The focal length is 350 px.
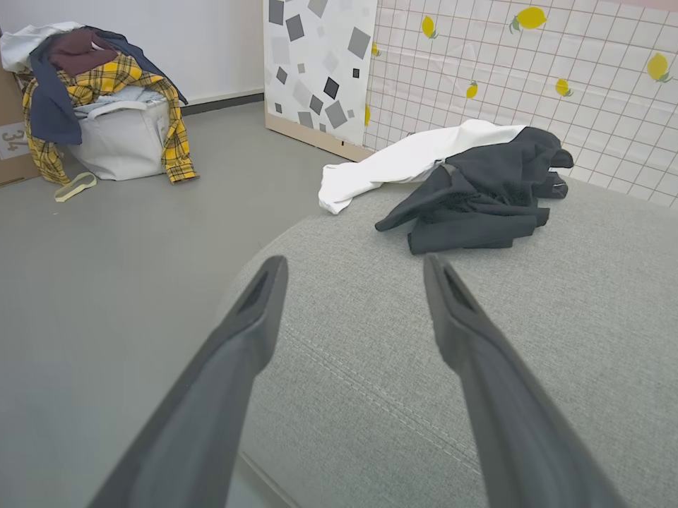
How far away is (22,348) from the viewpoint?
2.102ft

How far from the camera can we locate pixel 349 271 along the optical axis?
0.317m

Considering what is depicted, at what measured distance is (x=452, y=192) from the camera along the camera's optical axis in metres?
0.344

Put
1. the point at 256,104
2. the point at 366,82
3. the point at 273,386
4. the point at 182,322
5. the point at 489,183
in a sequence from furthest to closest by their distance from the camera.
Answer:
the point at 256,104, the point at 366,82, the point at 182,322, the point at 489,183, the point at 273,386

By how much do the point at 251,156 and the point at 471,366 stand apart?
138.1cm

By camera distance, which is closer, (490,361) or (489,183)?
(490,361)

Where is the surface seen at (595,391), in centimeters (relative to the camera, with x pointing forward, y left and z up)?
(23.0, -17.4, -9.4)

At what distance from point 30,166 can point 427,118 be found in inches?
51.99

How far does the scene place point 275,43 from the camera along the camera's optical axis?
1299mm

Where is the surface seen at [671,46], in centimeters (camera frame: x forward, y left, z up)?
(68.9, -73.1, 45.4)

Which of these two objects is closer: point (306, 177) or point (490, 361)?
point (490, 361)

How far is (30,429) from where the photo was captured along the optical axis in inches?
20.81

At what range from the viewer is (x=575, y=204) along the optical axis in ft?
1.360

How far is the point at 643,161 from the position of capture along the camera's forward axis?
2.668 feet

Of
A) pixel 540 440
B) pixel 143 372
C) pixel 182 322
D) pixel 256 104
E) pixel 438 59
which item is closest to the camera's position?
pixel 540 440

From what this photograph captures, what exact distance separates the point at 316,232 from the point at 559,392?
254mm

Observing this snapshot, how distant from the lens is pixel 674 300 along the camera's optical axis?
0.937 feet

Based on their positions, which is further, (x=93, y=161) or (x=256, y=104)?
(x=256, y=104)

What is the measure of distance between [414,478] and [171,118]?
3.984 feet

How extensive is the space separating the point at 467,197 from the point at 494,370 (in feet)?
1.031

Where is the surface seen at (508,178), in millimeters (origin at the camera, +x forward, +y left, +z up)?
(348, -176, 78)

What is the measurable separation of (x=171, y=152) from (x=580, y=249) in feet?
3.806

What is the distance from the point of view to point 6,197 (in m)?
1.037
